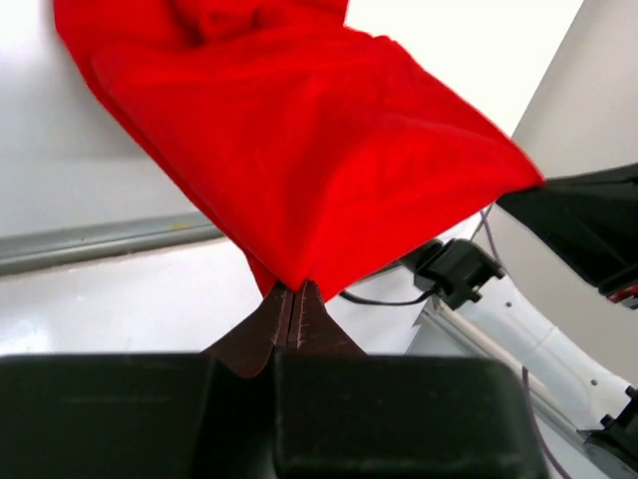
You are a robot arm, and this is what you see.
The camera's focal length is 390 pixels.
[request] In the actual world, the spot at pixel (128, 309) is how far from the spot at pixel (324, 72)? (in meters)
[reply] 0.262 metres
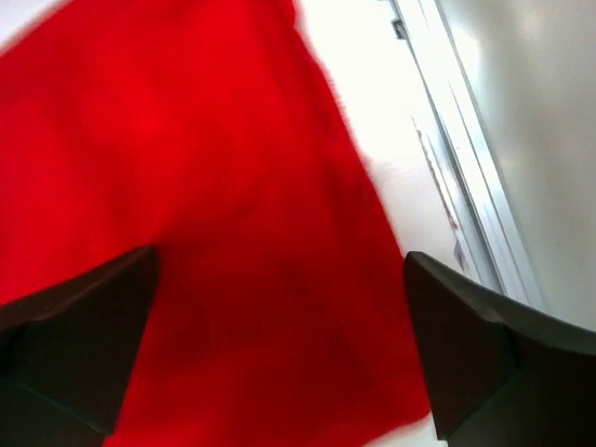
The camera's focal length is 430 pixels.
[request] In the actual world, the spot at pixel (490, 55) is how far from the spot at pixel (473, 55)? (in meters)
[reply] 0.008 metres
